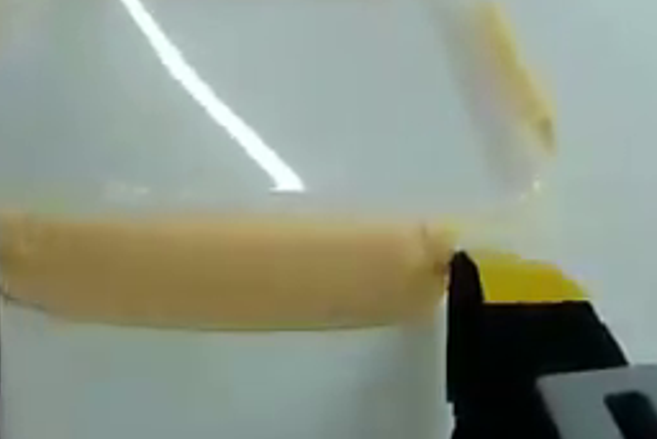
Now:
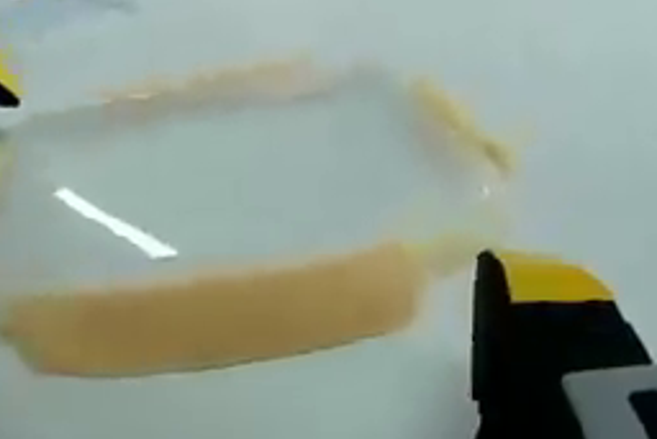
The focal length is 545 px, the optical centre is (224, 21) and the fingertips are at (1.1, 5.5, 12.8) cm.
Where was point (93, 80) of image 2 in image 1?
out of view
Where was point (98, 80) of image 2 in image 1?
out of view
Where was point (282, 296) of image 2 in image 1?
[273, 263]
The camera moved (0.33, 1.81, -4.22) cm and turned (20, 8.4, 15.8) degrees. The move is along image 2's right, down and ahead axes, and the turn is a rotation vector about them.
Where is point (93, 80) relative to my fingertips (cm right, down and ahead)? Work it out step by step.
Same point in image 1: out of view, so can't triangulate
Estimated depth ≈ 32.5 cm
Right of the camera ≈ -8.0 cm
Down from the camera ≈ 3.6 cm
Offset = (right, down, depth) - fingertips = (-8.0, 3.6, 32.5) - (1.1, 5.5, 12.8) = (-9.1, -1.9, 19.7) cm
Between the fingers? no
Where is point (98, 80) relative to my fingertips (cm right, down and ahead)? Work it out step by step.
Same point in image 1: out of view, so can't triangulate
Estimated depth ≈ 32.4 cm
Right of the camera = (x - centre x) × depth / focal length = (98 - 224) × 32.4 / 545 = -7.5 cm
Down from the camera = (y - centre y) × depth / focal length = (80 - 21) × 32.4 / 545 = 3.5 cm
Offset = (right, down, depth) - fingertips = (-7.5, 3.5, 32.4) - (1.1, 5.5, 12.8) = (-8.6, -2.0, 19.6) cm
Between the fingers? no
